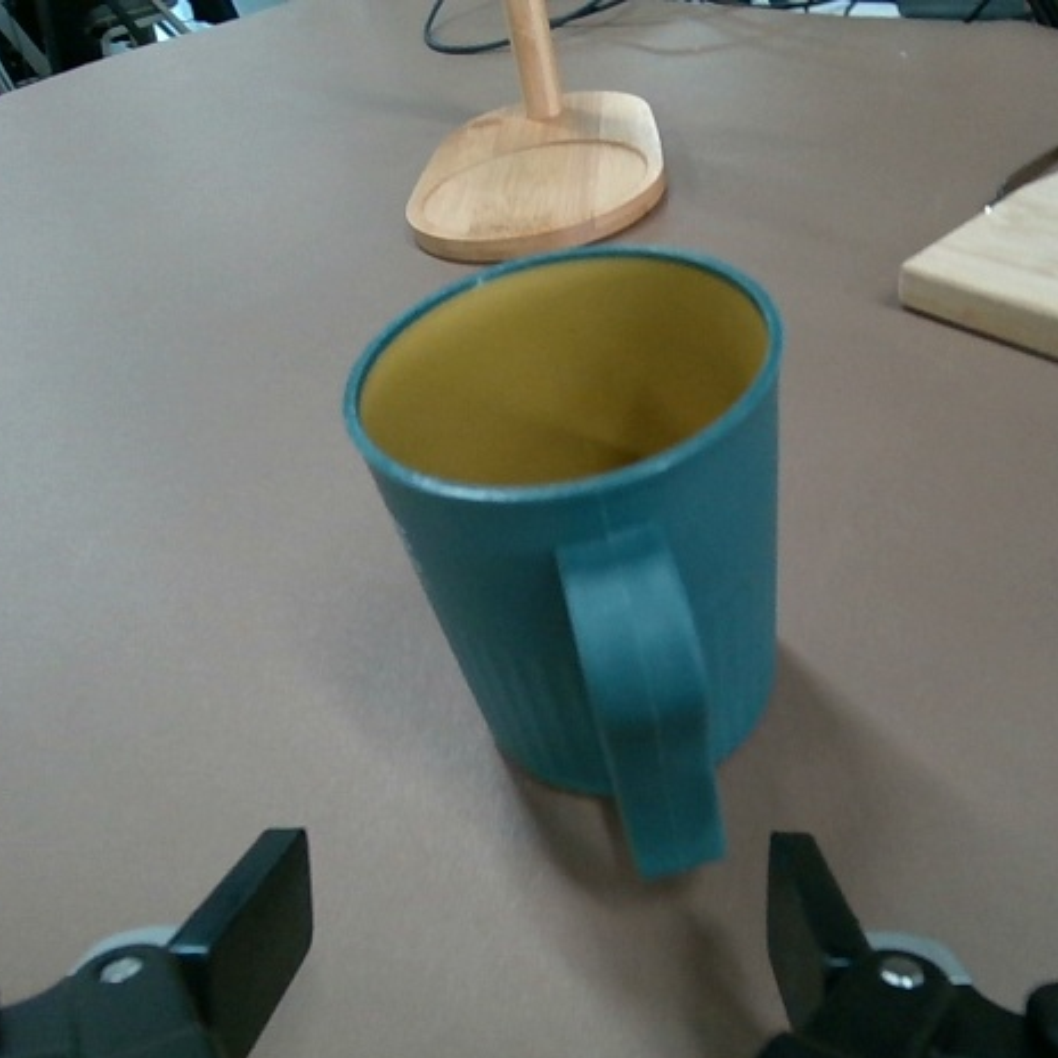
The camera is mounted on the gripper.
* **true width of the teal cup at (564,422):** 0.07 m
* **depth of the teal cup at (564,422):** 0.22 m
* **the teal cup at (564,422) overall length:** 0.12 m
